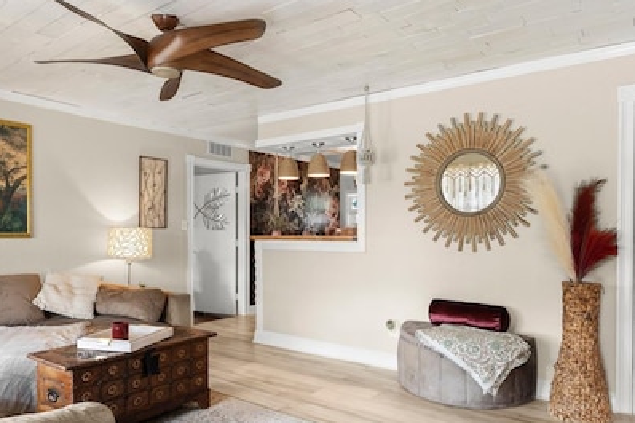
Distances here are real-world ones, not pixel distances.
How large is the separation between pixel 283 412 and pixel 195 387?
0.59 meters

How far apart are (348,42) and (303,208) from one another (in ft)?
13.9

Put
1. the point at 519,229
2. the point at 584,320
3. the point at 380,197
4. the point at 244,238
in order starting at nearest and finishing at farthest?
the point at 584,320, the point at 519,229, the point at 380,197, the point at 244,238

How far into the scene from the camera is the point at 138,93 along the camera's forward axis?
4.08m

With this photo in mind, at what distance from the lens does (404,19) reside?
270 cm

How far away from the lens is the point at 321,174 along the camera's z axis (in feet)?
16.9

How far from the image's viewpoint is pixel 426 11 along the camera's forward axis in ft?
8.56

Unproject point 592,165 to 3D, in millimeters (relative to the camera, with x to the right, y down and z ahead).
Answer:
(1842, -301, 3169)

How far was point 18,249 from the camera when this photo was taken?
3989 mm

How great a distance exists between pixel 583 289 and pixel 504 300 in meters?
0.63

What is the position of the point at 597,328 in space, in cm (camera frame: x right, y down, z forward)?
(176, 74, 291)

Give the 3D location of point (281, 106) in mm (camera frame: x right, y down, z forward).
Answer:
(-361, -1019, 4543)

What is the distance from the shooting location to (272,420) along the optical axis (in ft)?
9.08

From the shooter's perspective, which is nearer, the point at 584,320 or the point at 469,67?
the point at 584,320

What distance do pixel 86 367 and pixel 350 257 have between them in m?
2.50

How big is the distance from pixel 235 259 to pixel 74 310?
2.82 metres

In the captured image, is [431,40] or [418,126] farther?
[418,126]

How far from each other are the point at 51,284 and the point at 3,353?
118 cm

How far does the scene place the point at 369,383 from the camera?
11.5ft

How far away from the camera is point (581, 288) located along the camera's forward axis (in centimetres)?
290

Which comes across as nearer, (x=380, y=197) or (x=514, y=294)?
(x=514, y=294)

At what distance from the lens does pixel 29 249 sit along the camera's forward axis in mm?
4057

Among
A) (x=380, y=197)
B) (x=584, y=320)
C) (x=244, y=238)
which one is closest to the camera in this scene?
(x=584, y=320)
